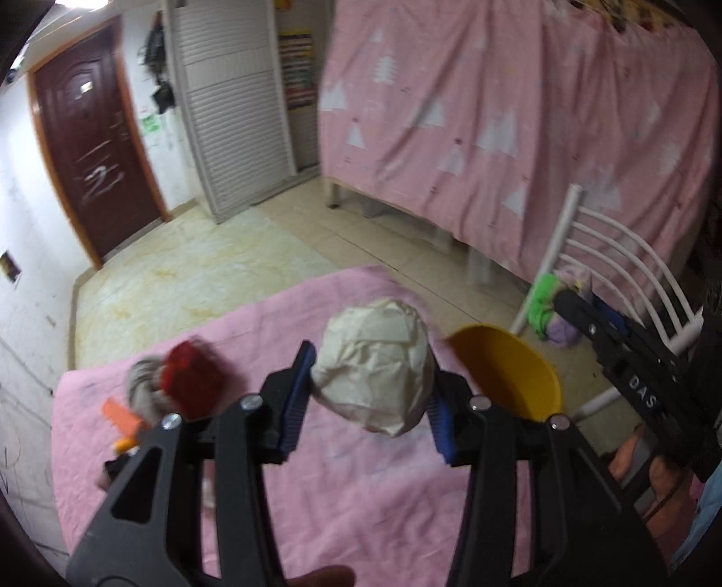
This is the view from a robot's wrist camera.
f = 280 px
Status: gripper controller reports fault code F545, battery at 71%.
Range to the yellow bin located at 510,375? Answer in a sentence. -> I'd say 43.6 cm.
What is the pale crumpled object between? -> The pale crumpled object is between the two jaws of the gripper in the foreground.
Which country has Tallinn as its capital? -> Estonia
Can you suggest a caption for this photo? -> A gripper lifts a crumpled ball over a pink cloth in a lived-in room.
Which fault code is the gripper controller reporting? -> F545
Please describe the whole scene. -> A black gripper holds a crumpled, cream-coloured ball above a surface covered in pink cloth, with a few small items gathered on the left side. A second gripper on the right holds something green and purple near a white chair. Behind them are a tiled floor, a dark reddish-brown door, a white slatted door and a large pink curtain with pale triangle shapes.
Report the depth value at the pink-covered table located at 361,497. Tell me briefly. -> 17.7 cm or so.
